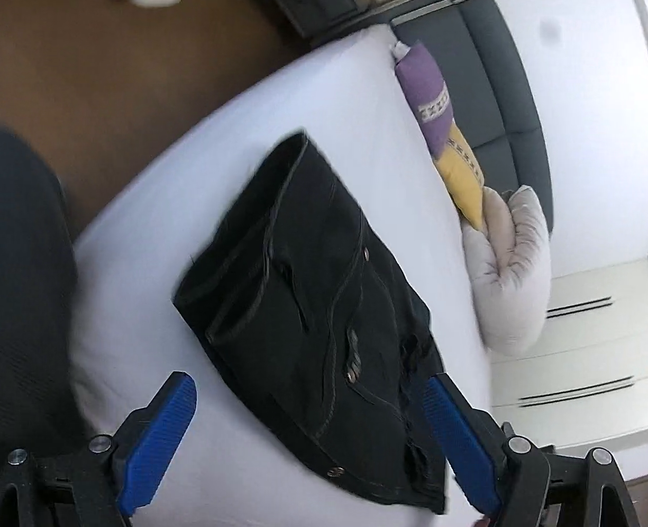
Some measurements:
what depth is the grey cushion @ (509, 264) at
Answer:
137.0 cm
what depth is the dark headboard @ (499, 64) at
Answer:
149.1 cm
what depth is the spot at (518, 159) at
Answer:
189.2 cm
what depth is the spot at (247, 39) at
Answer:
132.7 cm
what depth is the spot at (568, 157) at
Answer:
176.1 cm
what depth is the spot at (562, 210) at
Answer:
205.8 cm
